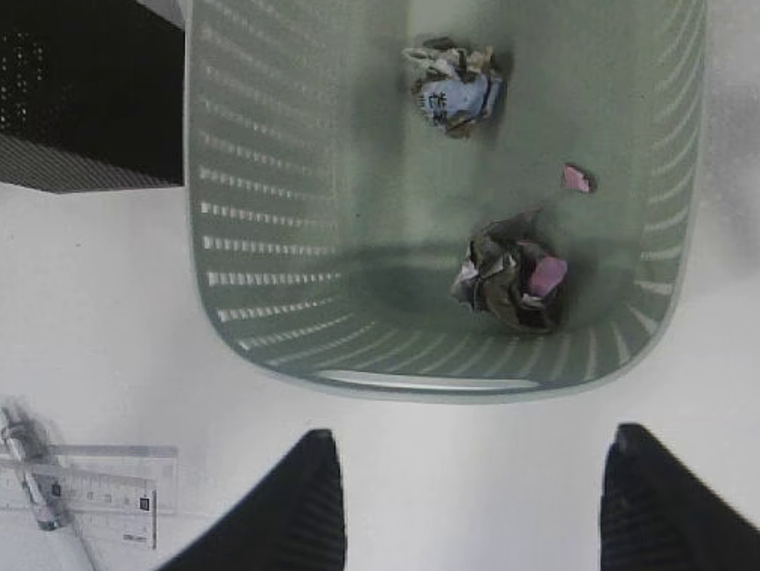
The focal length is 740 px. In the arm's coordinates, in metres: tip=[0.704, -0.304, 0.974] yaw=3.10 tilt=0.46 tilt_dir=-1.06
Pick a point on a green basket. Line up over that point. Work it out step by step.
Green basket: pixel (336, 207)
Where the gripper would land: (553, 355)
Gap right in the image ~ -0.097 m
Gap up in the image ~ 0.054 m
Image right, in the arm's axes = (cos(yaw), sin(yaw)) = (cos(3.10), sin(3.10)) = (-0.999, 0.042)
Image up, in the arm's axes = (-sin(yaw), cos(yaw)) = (-0.042, -0.999)
Move = gap right * image right + gap up * image up = -0.097 * (-0.999, 0.042) + 0.054 * (-0.042, -0.999) = (0.095, -0.058) m
New position = tip + move = (0.704, -0.304) + (0.095, -0.058) = (0.799, -0.362) m
Distance to move = sqrt(0.095**2 + (-0.058)**2) = 0.111 m
Already lined up (within 0.02 m)? 0.111 >= 0.02, so no
